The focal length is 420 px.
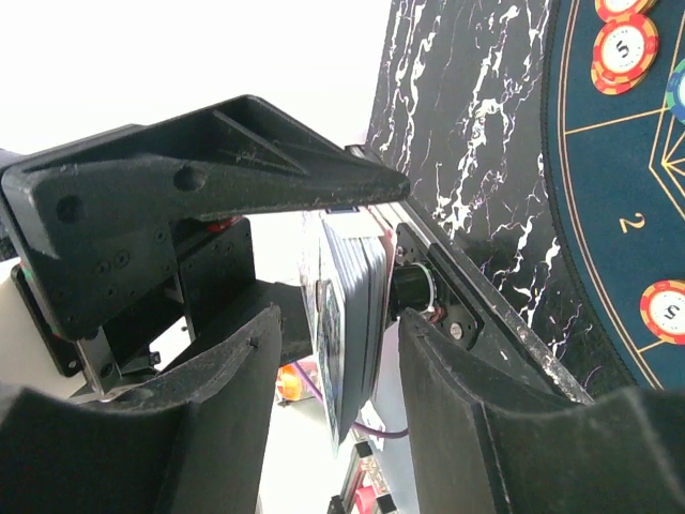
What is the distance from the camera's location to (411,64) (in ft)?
1.697

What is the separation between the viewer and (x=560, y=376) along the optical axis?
37.1 centimetres

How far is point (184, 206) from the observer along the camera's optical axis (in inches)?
5.23

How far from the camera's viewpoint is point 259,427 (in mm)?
110

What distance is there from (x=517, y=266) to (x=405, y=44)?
31.7cm

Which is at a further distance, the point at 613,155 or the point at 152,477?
the point at 613,155

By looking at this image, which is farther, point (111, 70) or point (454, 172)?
point (111, 70)

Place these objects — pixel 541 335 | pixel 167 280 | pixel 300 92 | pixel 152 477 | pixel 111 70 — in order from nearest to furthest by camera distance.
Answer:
pixel 152 477, pixel 167 280, pixel 541 335, pixel 111 70, pixel 300 92

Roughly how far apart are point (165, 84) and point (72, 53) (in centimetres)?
10.9

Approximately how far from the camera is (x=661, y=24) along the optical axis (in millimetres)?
250

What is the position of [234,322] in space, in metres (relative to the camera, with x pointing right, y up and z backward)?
(-0.052, -0.030, -0.202)

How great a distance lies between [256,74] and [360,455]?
0.719 metres

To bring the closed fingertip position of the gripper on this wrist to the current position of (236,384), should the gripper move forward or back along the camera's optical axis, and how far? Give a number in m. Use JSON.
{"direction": "back", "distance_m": 0.062}

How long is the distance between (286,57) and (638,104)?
0.466 m

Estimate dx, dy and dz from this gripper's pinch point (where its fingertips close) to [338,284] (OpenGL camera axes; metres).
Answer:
(0.000, 0.012, 0.009)

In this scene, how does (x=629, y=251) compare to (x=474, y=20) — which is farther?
(x=474, y=20)

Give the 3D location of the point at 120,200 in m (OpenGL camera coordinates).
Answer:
(-0.064, 0.017, -0.121)

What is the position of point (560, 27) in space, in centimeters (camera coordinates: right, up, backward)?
(16.5, 17.7, -31.4)

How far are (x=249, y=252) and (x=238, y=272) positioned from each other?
12mm

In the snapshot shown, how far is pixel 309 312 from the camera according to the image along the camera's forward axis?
18.6cm

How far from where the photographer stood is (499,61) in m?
0.381

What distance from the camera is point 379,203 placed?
6.13 inches

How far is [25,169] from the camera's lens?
0.107 meters

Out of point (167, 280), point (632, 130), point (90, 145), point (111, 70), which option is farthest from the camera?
point (111, 70)

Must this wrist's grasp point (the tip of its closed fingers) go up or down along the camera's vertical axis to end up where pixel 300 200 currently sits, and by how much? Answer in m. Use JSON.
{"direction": "up", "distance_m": 0.041}

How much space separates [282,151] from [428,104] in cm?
38.7

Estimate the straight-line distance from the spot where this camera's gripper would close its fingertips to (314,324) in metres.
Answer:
0.037
